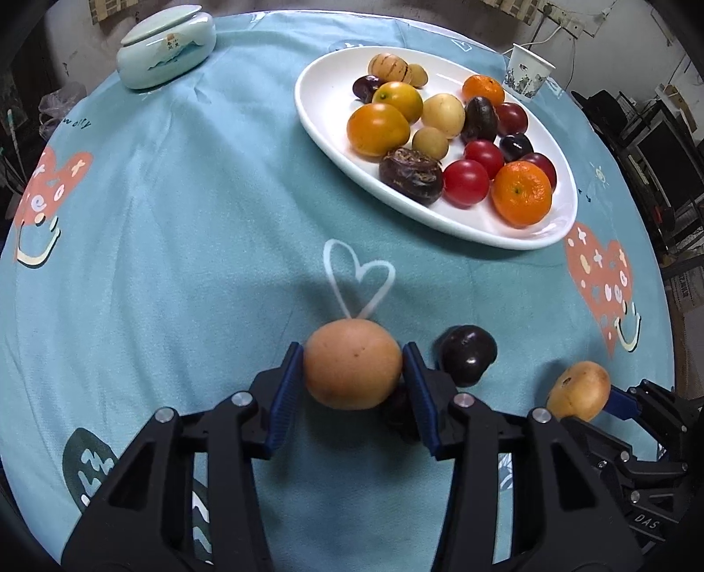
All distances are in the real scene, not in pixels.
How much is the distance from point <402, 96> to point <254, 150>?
approximately 11.0 cm
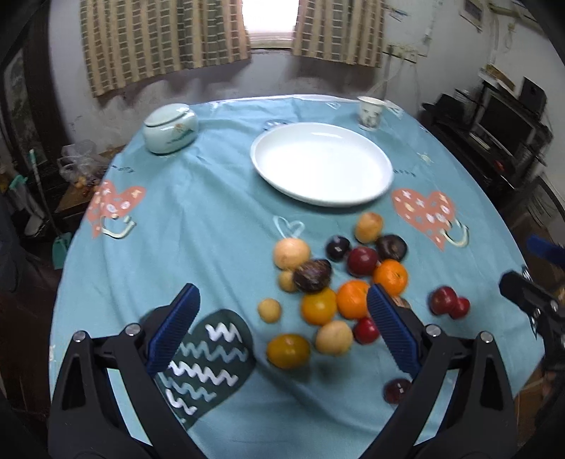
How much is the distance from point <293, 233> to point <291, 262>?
approximately 5.8 cm
